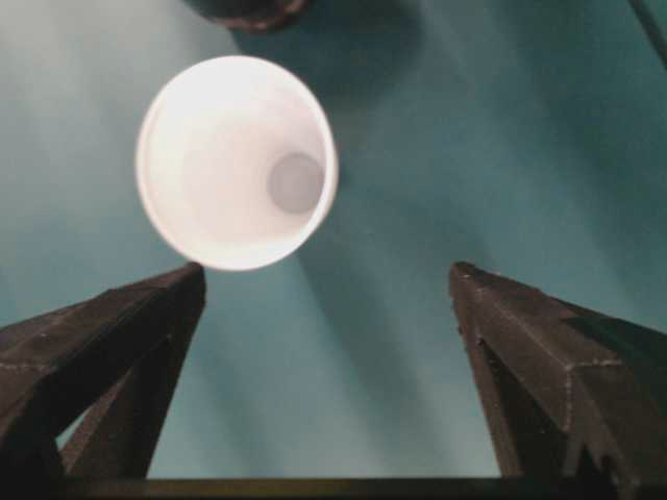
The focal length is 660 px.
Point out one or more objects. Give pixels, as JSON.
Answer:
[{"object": "cup", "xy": [238, 160]}]

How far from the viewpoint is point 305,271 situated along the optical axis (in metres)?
0.319

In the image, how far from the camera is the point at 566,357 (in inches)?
2.87

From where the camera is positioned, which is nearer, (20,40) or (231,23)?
(231,23)

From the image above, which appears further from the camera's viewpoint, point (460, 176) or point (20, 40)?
point (20, 40)

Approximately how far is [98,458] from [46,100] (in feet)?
1.036

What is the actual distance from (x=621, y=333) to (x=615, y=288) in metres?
0.223

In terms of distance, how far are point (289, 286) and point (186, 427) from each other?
93mm

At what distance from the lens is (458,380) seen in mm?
303

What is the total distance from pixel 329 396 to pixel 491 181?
0.127 metres

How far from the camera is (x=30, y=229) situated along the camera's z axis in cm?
35.6

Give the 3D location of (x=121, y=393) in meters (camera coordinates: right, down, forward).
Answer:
(-0.034, 0.017, 0.098)

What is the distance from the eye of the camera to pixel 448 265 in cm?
30.2

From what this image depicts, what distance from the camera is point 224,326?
0.330m

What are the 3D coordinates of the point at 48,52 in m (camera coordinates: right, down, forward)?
(-0.163, -0.125, 0.352)

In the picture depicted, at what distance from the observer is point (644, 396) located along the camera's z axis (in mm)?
65

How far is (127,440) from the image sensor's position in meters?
0.099
